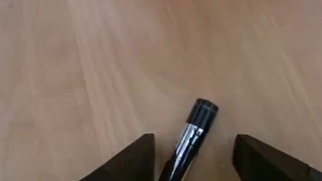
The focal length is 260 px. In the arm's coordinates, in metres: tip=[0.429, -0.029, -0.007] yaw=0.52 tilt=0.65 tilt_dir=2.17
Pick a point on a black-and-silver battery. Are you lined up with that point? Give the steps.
Black-and-silver battery: pixel (184, 149)
Going straight down, the gripper lands at: (202, 144)
Offset right in the picture ≈ -0.007 m
Offset up in the picture ≈ -0.003 m
Picture right, in the arm's axes = (cos(yaw), sin(yaw)) = (cos(0.52), sin(0.52)) = (0.868, 0.497)
Picture up, in the arm's axes = (-sin(yaw), cos(yaw)) = (-0.497, 0.868)
Move = offset right * picture right + offset up * picture up = -0.007 * (0.868, 0.497) + (-0.003) * (-0.497, 0.868) = (-0.005, -0.006) m
Target = tip + move = (0.429, -0.029) + (-0.005, -0.006) = (0.424, -0.035) m
Length of the move = sqrt((-0.005)^2 + (-0.006)^2) = 0.008 m
Lined up (within 0.02 m)? 0.008 < 0.02, so yes
